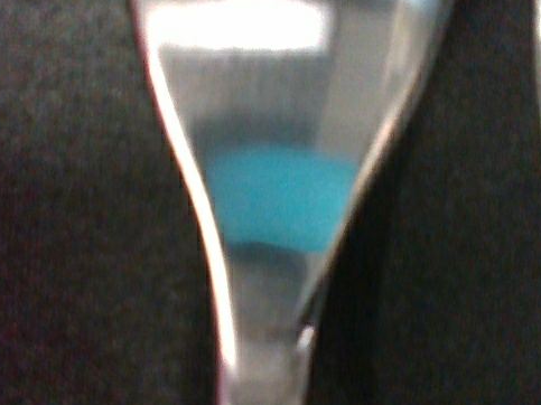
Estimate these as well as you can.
I'd like the distance from the camera to the spot at pixel (x=326, y=227). Roughly is fine.
It's about 0.06 meters away.
Depth of the spot at pixel (x=288, y=258) from the viewer? Roughly is fine.
About 0.06 meters from the camera.
What's the camera's distance to the spot at pixel (x=289, y=26)? Roughly is fine.
Roughly 0.06 meters from the viewpoint.
how far between the spot at pixel (x=289, y=26) and the spot at pixel (x=80, y=49)
Roughly is fine.
Looks like 0.02 meters.
